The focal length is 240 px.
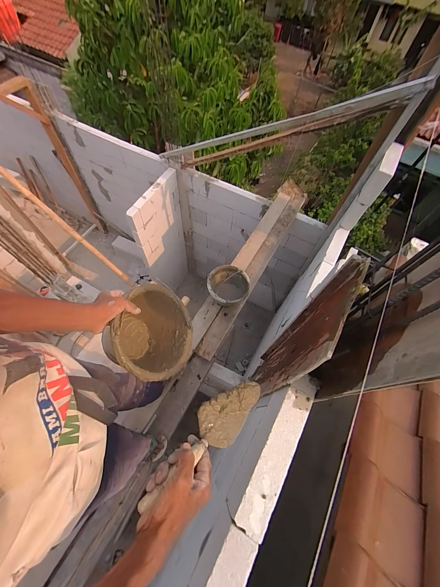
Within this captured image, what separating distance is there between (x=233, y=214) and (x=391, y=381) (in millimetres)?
2164

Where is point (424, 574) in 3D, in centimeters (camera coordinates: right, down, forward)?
(62.6, 86.0, 73.8)

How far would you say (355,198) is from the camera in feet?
4.652

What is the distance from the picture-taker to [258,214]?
220.0cm

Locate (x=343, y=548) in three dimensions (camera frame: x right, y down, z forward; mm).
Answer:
(373, 770, 731)

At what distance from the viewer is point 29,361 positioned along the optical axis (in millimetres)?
300

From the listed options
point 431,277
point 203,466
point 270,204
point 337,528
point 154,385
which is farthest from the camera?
point 270,204

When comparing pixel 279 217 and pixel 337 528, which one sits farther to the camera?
pixel 279 217

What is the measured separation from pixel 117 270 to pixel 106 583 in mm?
2523

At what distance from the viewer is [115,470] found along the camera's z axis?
0.539 meters

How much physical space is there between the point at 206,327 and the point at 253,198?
1.289m

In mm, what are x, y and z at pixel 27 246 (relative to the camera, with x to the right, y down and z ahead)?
(-1033, -250, 1294)

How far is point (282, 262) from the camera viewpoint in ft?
8.518

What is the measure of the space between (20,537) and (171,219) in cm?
241.4

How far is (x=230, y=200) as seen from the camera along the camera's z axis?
224.6cm

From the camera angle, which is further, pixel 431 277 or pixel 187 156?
pixel 187 156

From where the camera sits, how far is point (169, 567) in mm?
1122

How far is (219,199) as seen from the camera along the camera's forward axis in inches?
90.12

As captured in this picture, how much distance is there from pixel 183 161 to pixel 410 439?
2.410m

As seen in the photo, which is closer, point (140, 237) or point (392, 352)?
point (392, 352)

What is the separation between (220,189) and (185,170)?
14.78 inches

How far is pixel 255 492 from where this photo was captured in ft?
1.917

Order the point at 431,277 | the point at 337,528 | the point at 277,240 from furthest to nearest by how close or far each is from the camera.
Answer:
the point at 277,240 → the point at 337,528 → the point at 431,277
